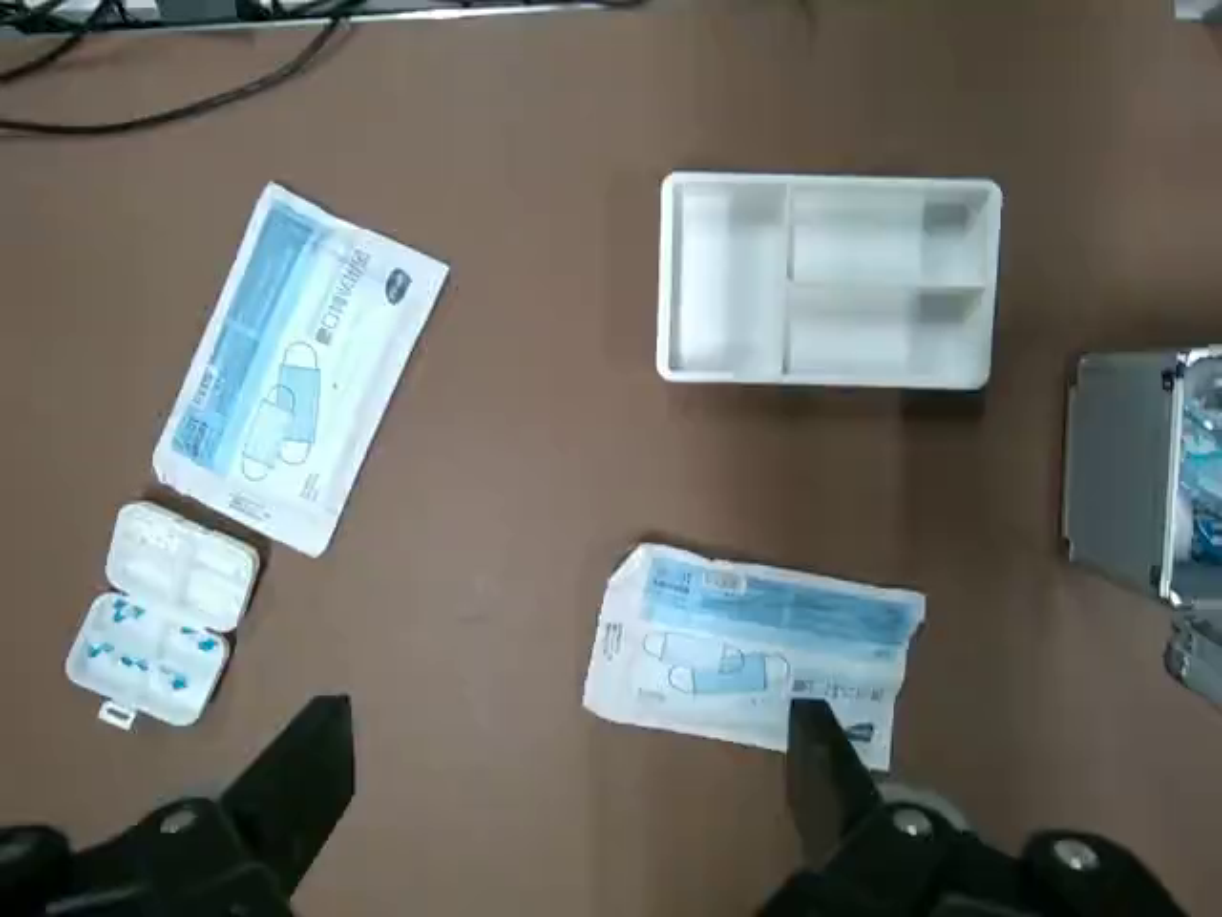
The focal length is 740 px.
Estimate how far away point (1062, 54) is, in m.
0.530
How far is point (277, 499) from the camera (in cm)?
56.7
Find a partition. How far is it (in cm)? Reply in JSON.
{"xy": [827, 281], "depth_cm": 54.8}
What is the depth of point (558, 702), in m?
0.588
